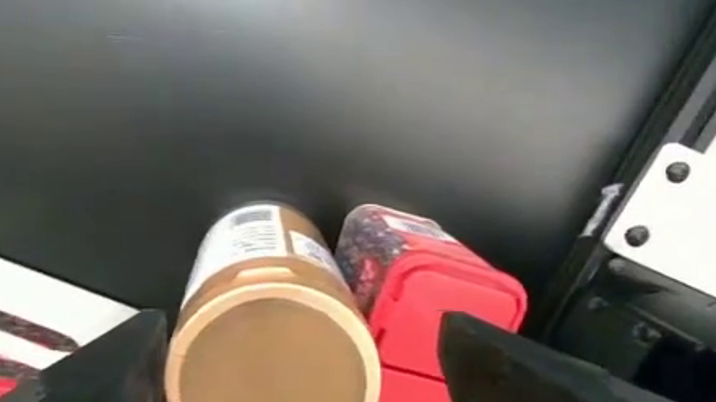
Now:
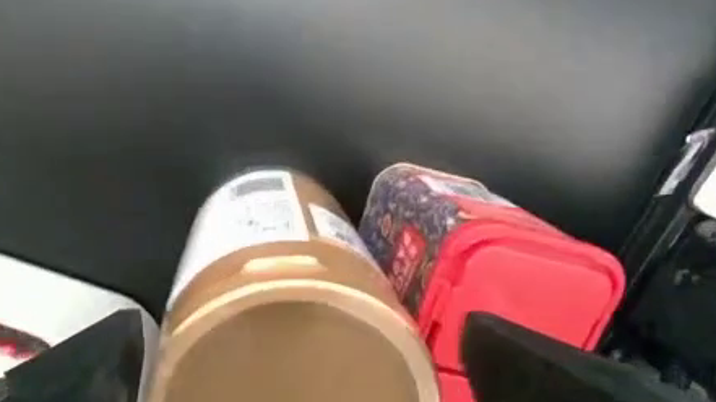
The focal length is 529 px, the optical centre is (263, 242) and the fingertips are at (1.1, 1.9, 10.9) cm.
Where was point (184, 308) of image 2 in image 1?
[194, 305]
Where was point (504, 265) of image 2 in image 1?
[433, 285]
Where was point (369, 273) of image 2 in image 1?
[334, 283]
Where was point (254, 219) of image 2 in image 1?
[247, 242]
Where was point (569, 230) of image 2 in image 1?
[493, 262]
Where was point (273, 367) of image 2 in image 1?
[260, 347]
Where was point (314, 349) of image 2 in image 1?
[290, 334]
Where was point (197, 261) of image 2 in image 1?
[202, 273]
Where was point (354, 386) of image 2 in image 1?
[319, 364]
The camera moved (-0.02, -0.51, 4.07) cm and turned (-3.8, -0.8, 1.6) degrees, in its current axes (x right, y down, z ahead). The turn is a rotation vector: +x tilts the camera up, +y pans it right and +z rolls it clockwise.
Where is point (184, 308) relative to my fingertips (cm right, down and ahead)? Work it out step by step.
In image 1: (194, 305)
Lens distortion: small
Without the rotation = (194, 305) rotated by (3.8, 0.8, -1.6) degrees = (203, 271)
Disparity in y = 271 - 308 = -37 px
Pixels from centre = 271 - 242 = 29 px
Depth = (focal length * move down - pixels from centre * move ahead) / disparity = (529 * (-0.51) - 29 * 4.07) / (-37) = (-269.79 - 118.03) / (-37) = -387.82 / (-37) = 10.5 cm
Right of the camera = (x - centre x) * depth / focal length = (184 - 263) * 10.5 / 529 = -1.6 cm
Down from the camera = (y - centre y) * depth / focal length = (308 - 242) * 10.5 / 529 = 1.3 cm
From the fingertips = (right, down, depth) - fingertips = (-1.6, 1.3, 10.5) - (1.1, 1.9, 10.9) = (-2.7, -0.6, -0.4) cm
Is that point where the fingertips would close? maybe
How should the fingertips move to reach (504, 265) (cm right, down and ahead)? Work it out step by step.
In image 1: (433, 285)
Lens distortion: small
Without the rotation = (433, 285) rotated by (3.8, 0.8, -1.6) degrees = (441, 245)
Disparity in x = 441 - 504 = -63 px
Pixels from centre = 441 - 263 = 178 px
Depth = (focal length * move right - pixels from centre * move ahead) / disparity = (529 * (-0.02) - 178 * 4.07) / (-63) = (-10.58 - 724.46) / (-63) = -735.04 / (-63) = 11.7 cm
Right of the camera = (x - centre x) * depth / focal length = (504 - 263) * 11.7 / 529 = 5.3 cm
Down from the camera = (y - centre y) * depth / focal length = (265 - 242) * 11.7 / 529 = 0.5 cm
From the fingertips = (right, down, depth) - fingertips = (5.3, 0.5, 11.7) - (1.1, 1.9, 10.9) = (4.2, -1.4, 0.8) cm
Is that point where the fingertips would close? maybe
